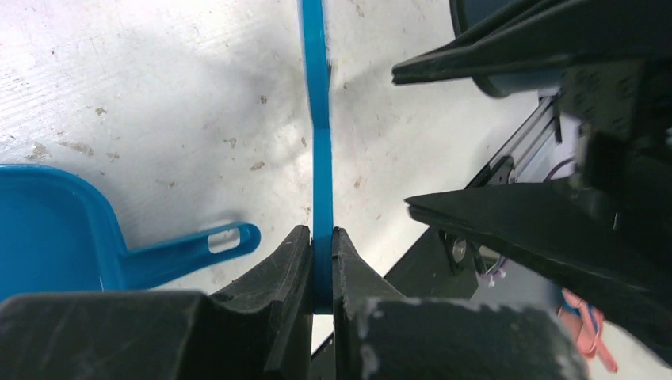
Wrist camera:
**Question:** I'm about to grab the dustpan handle at (154, 264). How wide is it? In m, please. No need to be exact.
**Answer:** 0.02 metres

**Question:** Give me a length estimate for the dustpan handle at (154, 264). In m, please. No need to be exact.
**Answer:** 0.08 metres

